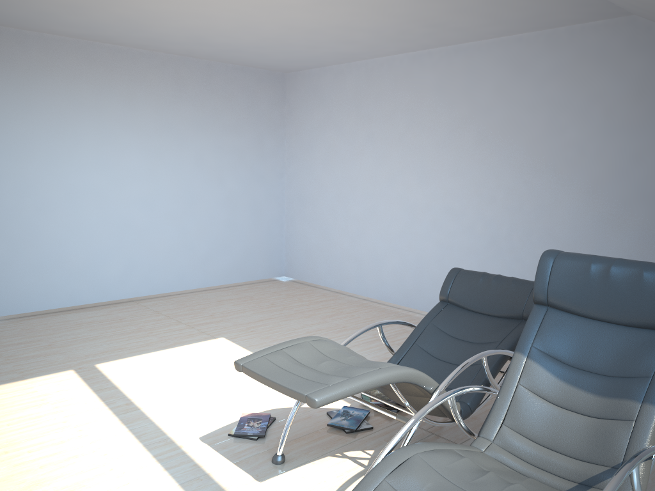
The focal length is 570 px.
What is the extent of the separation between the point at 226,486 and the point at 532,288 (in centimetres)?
216

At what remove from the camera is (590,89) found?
4.94 meters

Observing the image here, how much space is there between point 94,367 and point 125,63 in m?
3.57

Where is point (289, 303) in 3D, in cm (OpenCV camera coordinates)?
(-46, 70, 687)

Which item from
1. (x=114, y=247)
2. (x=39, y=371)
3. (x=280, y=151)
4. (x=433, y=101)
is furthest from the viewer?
(x=280, y=151)

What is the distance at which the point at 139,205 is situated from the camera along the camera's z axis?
6714mm

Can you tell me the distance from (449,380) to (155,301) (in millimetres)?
4768

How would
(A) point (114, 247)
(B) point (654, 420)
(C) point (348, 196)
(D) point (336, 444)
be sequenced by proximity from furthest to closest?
1. (C) point (348, 196)
2. (A) point (114, 247)
3. (D) point (336, 444)
4. (B) point (654, 420)

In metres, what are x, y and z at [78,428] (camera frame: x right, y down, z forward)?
(-1.54, 1.14, 3.52)

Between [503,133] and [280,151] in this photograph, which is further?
[280,151]

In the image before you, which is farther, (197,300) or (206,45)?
(197,300)

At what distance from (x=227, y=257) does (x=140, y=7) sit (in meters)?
3.61

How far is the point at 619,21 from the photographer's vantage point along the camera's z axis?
4725 mm

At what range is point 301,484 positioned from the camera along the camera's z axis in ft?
9.70

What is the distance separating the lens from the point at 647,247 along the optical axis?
4701mm

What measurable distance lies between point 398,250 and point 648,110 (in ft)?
9.70

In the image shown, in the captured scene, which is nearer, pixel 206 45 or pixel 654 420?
pixel 654 420

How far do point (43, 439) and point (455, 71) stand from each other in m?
4.95

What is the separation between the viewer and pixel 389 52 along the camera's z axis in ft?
20.9

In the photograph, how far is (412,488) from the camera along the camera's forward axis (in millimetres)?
2028

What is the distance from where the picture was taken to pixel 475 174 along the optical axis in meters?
5.84

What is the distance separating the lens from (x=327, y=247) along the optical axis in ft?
24.9

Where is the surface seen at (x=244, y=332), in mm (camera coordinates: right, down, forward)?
(-824, 862, 5641)
